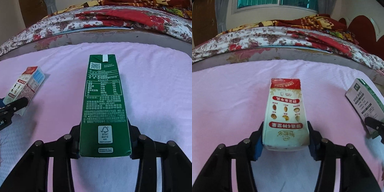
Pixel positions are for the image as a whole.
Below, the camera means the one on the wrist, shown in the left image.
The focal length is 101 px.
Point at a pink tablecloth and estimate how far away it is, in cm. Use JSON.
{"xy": [168, 93], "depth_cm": 14.7}
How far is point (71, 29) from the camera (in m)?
0.31
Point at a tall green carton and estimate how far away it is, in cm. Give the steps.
Location: (104, 103)
Edges: (82, 106), (125, 105)
Apparent size = √((125 − 82)² + (106 − 105)²) = 43 px
Real size ≈ 3.6 cm
Distance from the camera = focal length × real size / apparent size = 101 × 3.6 / 43 = 8.5 cm
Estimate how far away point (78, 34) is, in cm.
30.9
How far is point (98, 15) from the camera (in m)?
0.27
